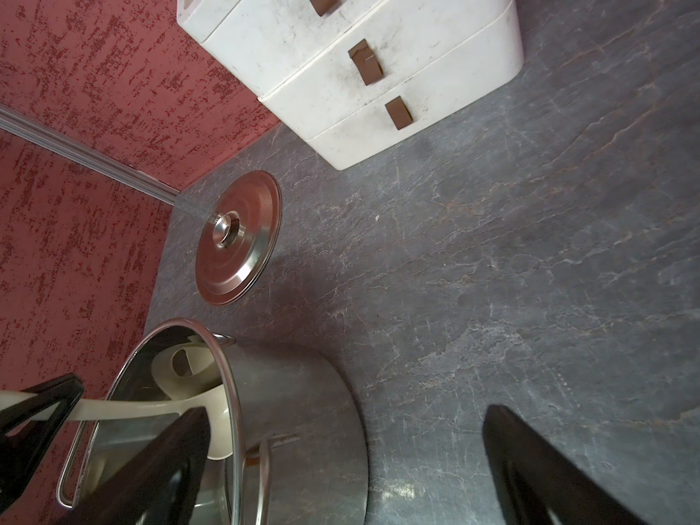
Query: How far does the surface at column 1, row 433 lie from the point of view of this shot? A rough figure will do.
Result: 21 cm.
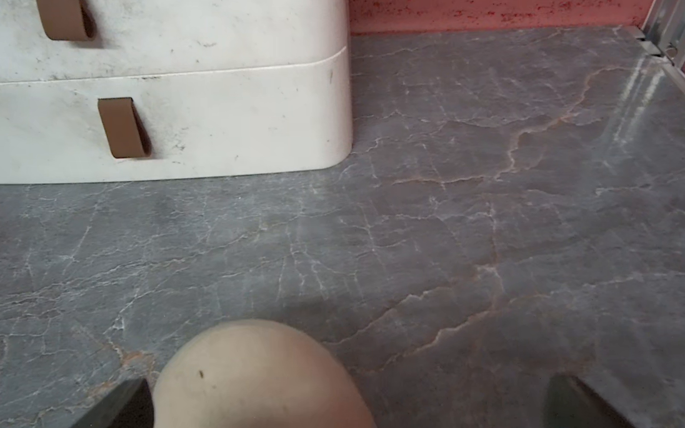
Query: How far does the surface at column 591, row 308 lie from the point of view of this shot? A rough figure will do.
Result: 21 cm.
